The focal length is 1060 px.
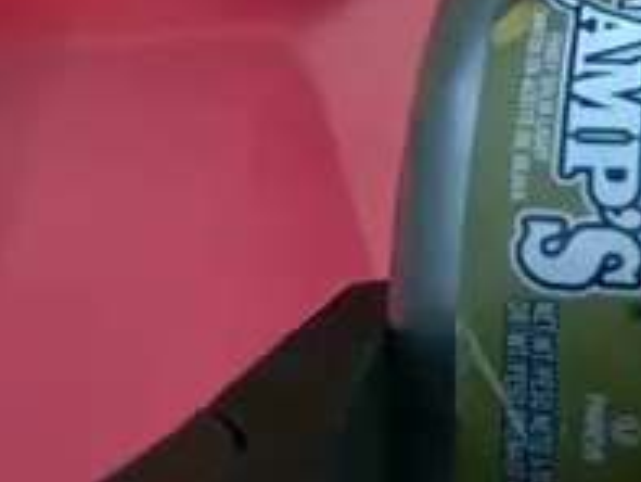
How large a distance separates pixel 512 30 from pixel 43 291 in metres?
0.129

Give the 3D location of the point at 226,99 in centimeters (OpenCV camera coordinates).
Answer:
(-2.0, -3.1, 23.1)

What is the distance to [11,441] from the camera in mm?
191

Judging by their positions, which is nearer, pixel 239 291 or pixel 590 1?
pixel 590 1

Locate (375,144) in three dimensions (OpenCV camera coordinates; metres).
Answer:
(0.014, -0.023, 0.252)

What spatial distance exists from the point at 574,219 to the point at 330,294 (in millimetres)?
158

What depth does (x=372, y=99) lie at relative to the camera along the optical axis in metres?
0.251

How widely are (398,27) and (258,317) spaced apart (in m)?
0.074

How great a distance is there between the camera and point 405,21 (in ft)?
0.793

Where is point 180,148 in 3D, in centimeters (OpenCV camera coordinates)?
(-2.8, -1.9, 22.2)

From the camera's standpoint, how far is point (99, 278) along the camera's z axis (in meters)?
0.207

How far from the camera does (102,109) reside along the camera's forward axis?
21.3 cm

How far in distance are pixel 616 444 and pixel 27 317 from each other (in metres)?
0.135

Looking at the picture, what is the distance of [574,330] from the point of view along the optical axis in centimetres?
8.3

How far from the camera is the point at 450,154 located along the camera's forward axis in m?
0.090

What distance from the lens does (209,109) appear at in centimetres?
22.8

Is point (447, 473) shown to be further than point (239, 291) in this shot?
No

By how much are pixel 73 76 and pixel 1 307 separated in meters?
0.046

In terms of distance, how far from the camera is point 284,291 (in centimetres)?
23.3

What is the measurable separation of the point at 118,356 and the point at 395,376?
12.4cm
